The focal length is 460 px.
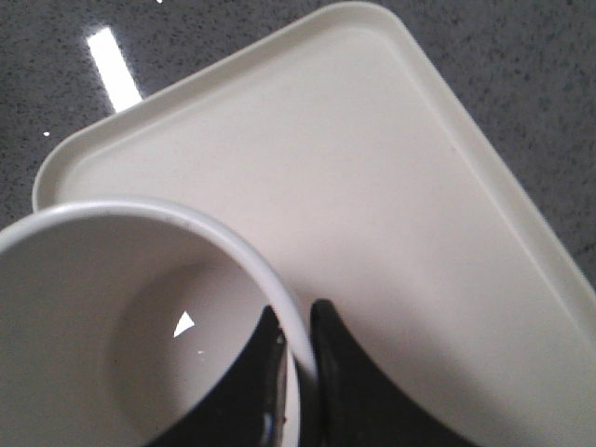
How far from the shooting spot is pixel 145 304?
169 mm

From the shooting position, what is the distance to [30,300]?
0.426 ft

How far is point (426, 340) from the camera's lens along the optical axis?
195 millimetres

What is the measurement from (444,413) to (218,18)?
0.26 m

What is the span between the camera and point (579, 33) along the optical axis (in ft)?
0.77

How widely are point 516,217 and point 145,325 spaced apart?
160 millimetres

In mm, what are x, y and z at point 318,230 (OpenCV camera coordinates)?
(11, 9, 224)

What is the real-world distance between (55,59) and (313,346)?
0.997 feet

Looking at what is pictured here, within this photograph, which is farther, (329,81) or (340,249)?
(329,81)

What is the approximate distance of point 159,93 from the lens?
10.43 inches

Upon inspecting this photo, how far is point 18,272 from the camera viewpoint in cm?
12.0

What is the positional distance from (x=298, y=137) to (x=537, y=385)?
0.16m

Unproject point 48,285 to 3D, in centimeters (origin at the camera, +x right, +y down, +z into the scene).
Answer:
(-7.0, 2.1, 13.1)

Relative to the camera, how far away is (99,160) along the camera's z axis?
270 mm

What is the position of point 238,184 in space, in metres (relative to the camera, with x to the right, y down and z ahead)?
(-0.030, -0.015, 0.243)

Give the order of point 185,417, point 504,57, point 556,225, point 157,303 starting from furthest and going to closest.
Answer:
point 504,57, point 556,225, point 157,303, point 185,417

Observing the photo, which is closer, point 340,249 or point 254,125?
point 340,249

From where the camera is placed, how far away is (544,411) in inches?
6.96

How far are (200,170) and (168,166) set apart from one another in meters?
0.02

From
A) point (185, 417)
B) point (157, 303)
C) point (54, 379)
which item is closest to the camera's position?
point (185, 417)

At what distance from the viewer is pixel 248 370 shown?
3.24 inches

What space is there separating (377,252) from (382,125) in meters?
0.07

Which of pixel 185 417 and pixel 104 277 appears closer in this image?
pixel 185 417
